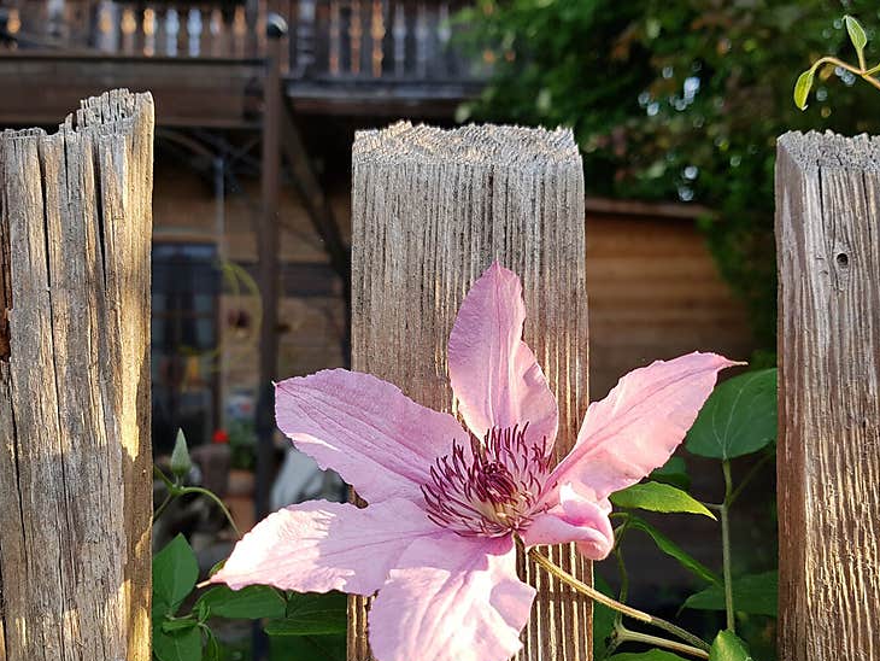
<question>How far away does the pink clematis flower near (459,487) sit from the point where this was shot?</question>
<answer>38.5 cm</answer>
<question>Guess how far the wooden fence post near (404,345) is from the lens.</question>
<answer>41.0 cm</answer>
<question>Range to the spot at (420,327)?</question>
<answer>41.1 cm</answer>
